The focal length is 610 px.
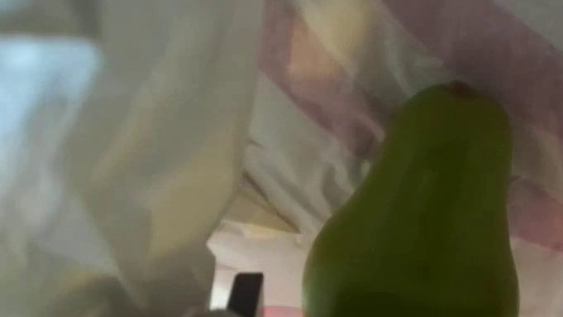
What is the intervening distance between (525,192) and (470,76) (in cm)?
4.1

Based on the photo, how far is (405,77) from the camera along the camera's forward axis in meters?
0.158

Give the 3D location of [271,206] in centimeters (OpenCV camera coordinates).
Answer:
(-0.3, 1.6, 19.8)

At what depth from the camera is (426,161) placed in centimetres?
14.0

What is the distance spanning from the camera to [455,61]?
0.497 ft

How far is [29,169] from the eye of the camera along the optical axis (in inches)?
4.34

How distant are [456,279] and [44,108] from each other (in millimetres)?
89

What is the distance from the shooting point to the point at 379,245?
13.5 centimetres

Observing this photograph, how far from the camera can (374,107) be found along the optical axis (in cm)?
16.6

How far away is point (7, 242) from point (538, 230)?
142 mm

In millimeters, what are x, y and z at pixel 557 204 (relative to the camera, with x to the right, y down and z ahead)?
(79, 13, 168)

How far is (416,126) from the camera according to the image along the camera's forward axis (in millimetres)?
147

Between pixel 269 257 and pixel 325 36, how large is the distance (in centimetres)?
8.7

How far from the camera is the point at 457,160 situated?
0.139 metres

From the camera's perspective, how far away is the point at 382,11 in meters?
0.148

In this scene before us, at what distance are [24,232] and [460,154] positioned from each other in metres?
0.094

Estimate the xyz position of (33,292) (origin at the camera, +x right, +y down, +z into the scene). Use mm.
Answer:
(-46, 25, 115)

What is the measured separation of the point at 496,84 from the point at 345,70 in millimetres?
39
